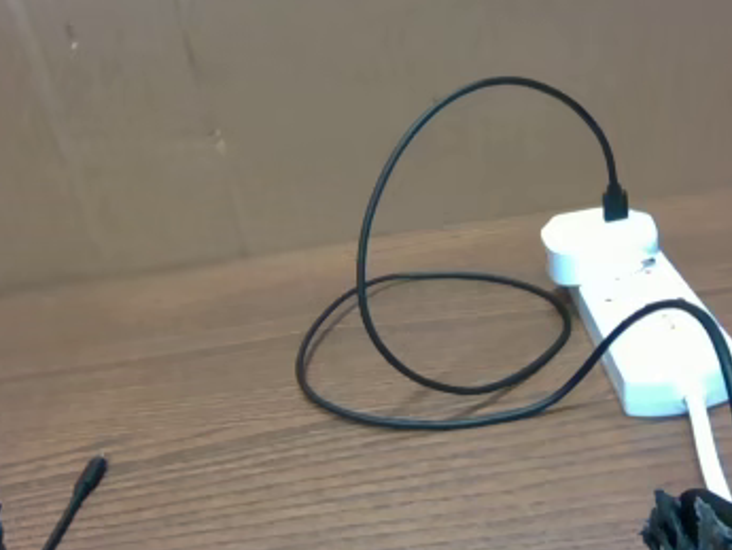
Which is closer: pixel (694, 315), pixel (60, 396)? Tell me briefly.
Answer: Between pixel (60, 396) and pixel (694, 315), the nearer to the camera turns out to be pixel (694, 315).
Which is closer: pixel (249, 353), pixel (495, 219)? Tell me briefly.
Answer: Between pixel (495, 219) and pixel (249, 353), the nearer to the camera turns out to be pixel (249, 353).
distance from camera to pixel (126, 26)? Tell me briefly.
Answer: The camera sees pixel (126, 26) at a depth of 57.0 centimetres.
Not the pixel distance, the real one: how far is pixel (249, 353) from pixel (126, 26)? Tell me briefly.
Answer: From pixel (249, 353) to pixel (126, 26) it is 30.0 centimetres.
